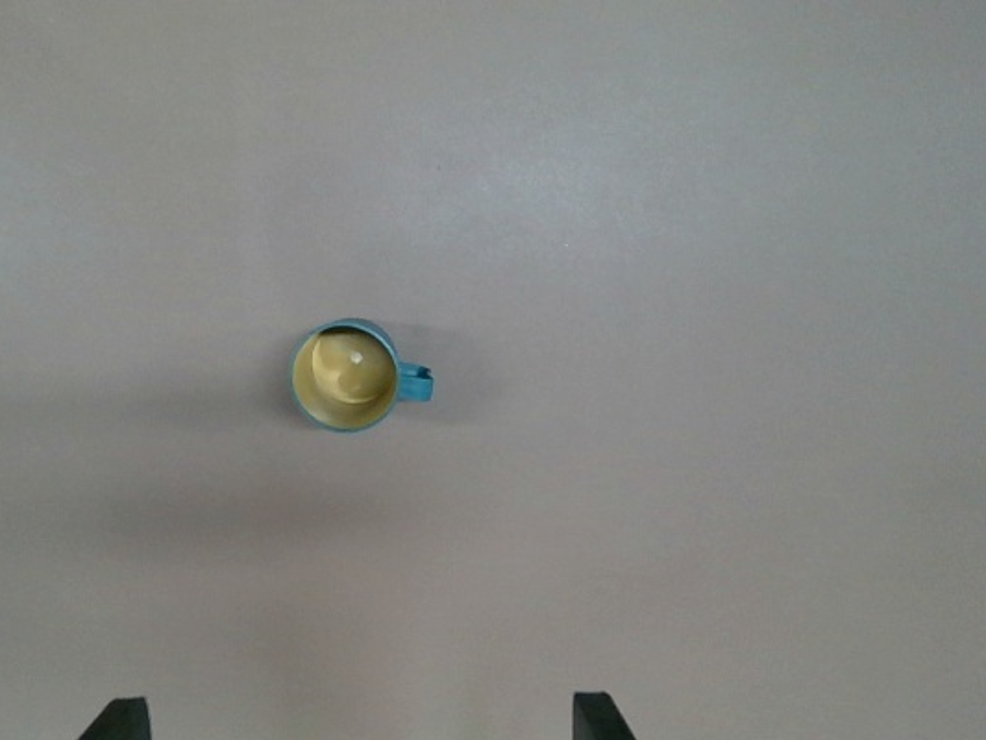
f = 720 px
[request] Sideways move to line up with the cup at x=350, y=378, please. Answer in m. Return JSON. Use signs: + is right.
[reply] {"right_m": -0.034}
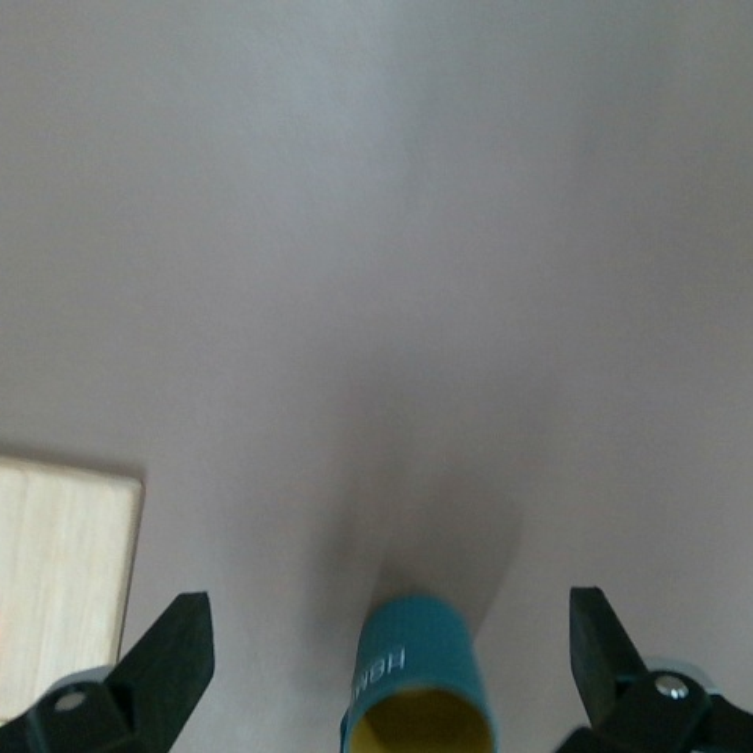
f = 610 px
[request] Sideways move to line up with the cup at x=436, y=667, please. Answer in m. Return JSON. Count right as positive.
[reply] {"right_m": 0.014}
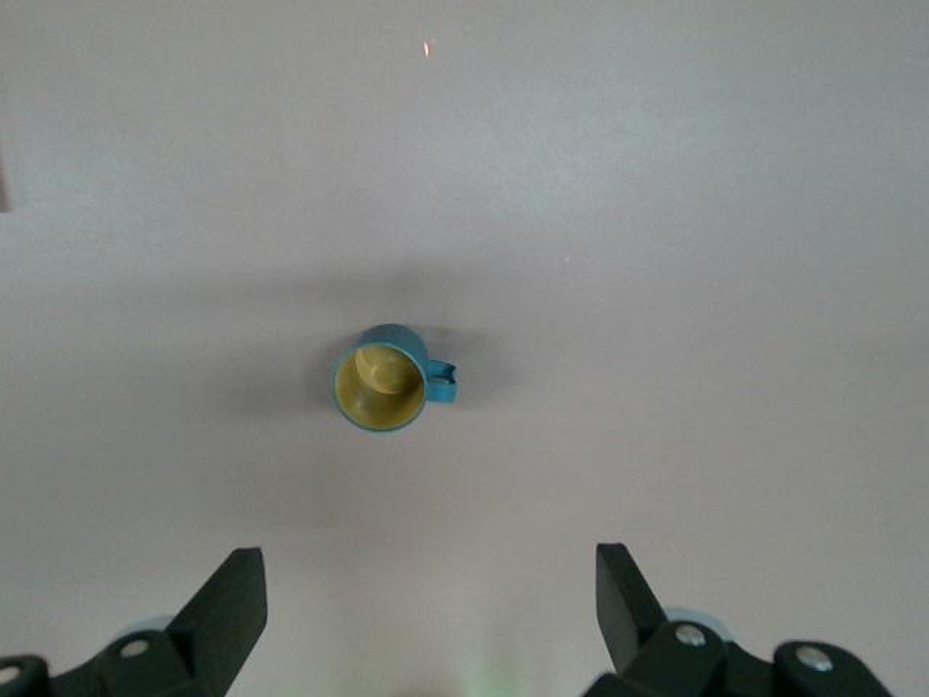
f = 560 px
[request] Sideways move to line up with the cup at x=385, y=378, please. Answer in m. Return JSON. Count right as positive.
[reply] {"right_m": -0.068}
